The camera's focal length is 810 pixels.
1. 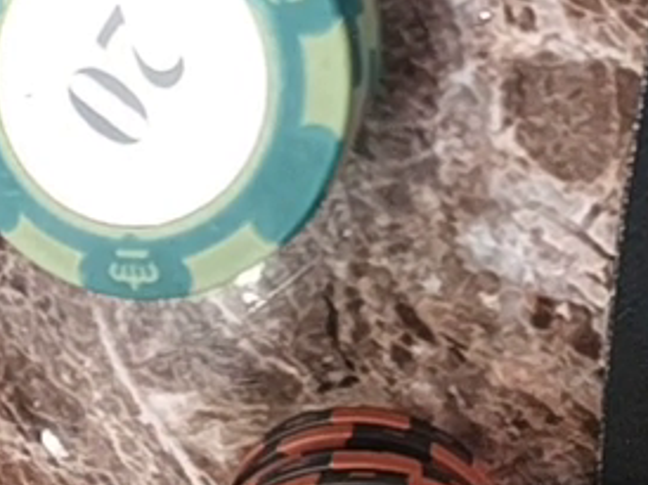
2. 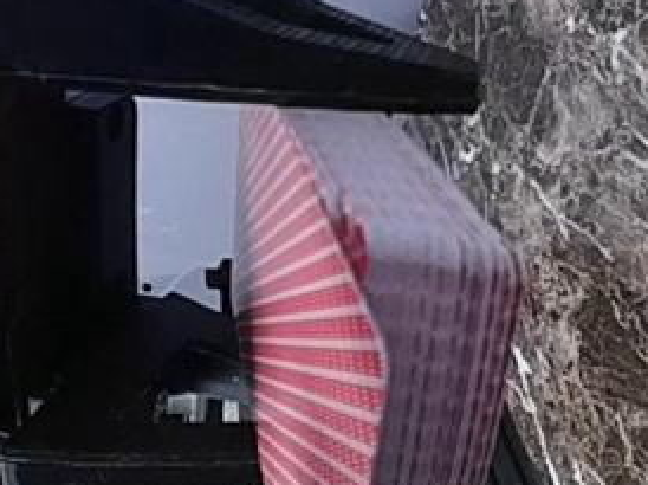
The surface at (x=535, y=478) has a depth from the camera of 406 mm.
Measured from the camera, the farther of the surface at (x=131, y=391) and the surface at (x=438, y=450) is the surface at (x=131, y=391).
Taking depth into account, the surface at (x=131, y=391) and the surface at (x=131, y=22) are 79 mm apart.
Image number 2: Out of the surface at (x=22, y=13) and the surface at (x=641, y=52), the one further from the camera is the surface at (x=641, y=52).
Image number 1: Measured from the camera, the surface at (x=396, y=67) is 92 mm away.
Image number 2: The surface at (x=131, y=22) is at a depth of 107 mm.
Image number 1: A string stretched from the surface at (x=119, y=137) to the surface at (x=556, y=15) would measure 52 mm.
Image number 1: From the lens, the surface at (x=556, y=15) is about 88 mm away.
